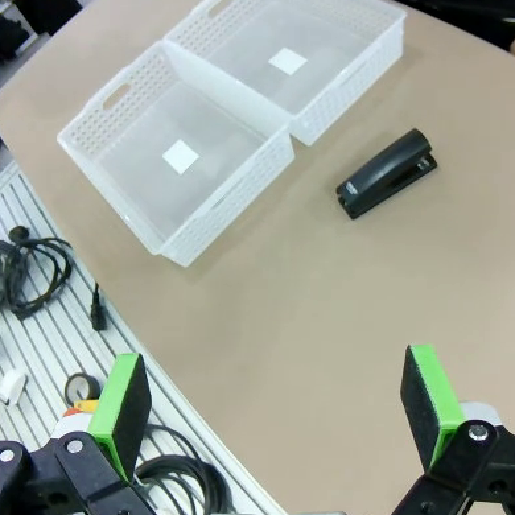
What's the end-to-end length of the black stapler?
11.4 cm.
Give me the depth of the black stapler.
49.3 cm.
